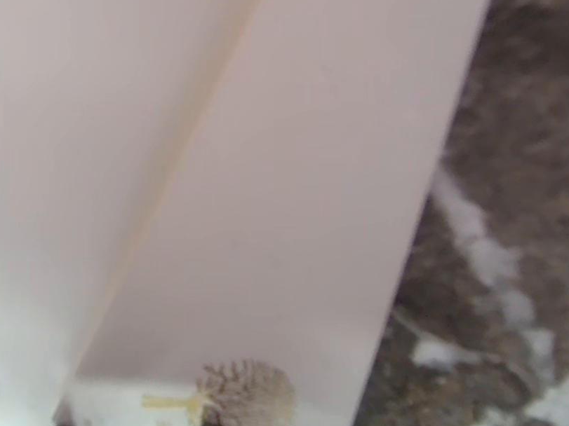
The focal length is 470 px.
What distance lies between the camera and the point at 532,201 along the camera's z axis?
8.3 centimetres

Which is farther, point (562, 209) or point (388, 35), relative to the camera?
point (562, 209)

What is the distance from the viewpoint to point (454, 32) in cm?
6.6

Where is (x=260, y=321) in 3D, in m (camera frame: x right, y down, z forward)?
(-0.005, 0.017, 0.087)

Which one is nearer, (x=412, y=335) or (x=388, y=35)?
(x=388, y=35)

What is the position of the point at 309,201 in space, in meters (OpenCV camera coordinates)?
(0.003, -0.002, 0.076)

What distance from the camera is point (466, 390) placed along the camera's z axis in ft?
0.343

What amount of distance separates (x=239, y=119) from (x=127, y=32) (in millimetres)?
19

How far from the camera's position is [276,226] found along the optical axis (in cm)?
7.7

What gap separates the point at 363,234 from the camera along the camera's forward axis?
81mm

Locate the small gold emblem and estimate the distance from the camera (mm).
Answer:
(248,400), 97 mm

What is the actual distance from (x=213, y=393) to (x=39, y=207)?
0.048 m

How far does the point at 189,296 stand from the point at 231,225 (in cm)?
1.5

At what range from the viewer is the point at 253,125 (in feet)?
0.222

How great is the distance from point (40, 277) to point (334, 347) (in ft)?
0.172

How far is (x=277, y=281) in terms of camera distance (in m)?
0.083

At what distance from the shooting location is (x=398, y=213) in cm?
8.0
